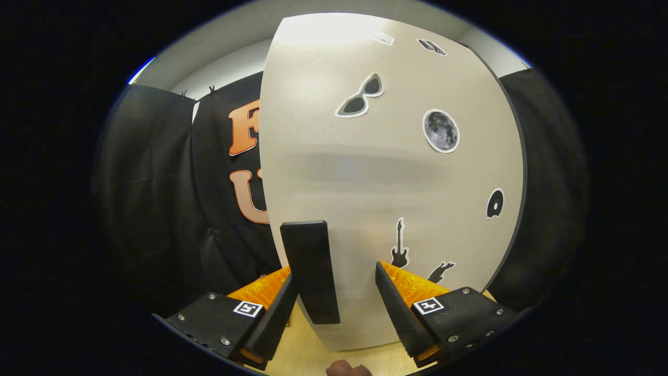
Is it more than 1000 millimeters from the camera to the surface at (251, 124)?
Nope.
What depth does the camera see the surface at (221, 259) at? Measure in millimeters.
That's 762 millimeters.
what depth is the surface at (217, 90) at
Measure in millimeters.
It's about 702 millimeters away.
